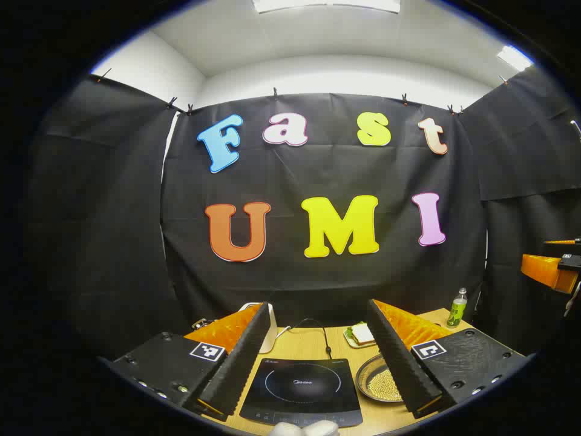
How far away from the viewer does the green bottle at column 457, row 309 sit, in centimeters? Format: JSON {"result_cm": 42}
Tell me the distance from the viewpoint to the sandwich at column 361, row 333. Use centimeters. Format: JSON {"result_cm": 55}
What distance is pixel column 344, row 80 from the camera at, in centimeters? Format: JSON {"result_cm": 91}
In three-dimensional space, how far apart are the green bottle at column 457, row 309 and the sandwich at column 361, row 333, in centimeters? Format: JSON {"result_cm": 38}
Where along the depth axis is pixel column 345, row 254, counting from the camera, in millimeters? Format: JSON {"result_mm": 786}
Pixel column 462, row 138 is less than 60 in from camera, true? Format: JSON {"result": true}
